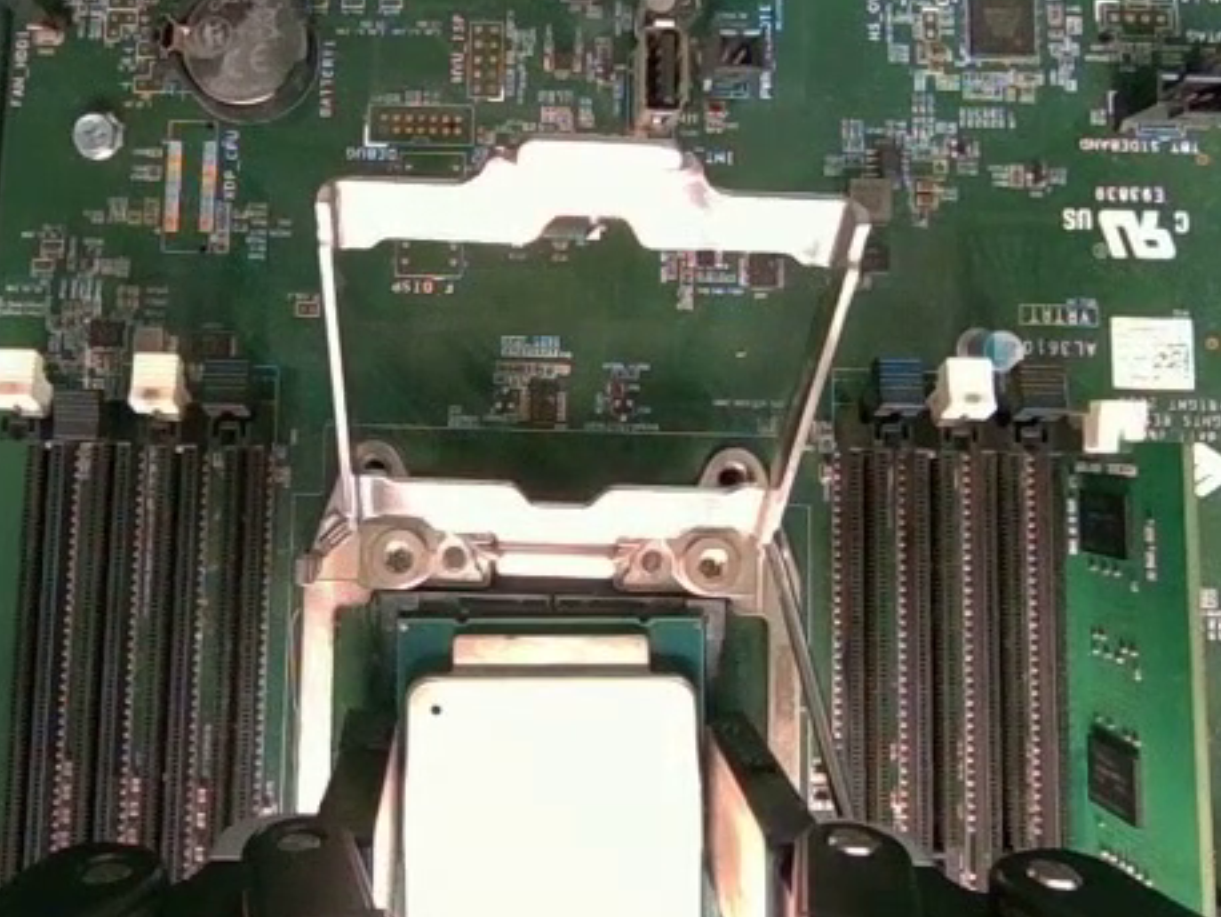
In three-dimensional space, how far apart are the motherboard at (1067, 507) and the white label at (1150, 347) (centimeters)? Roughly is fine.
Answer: 3 cm
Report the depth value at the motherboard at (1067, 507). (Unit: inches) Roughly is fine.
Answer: 6 in
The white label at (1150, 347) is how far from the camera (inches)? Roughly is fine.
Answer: 7 in
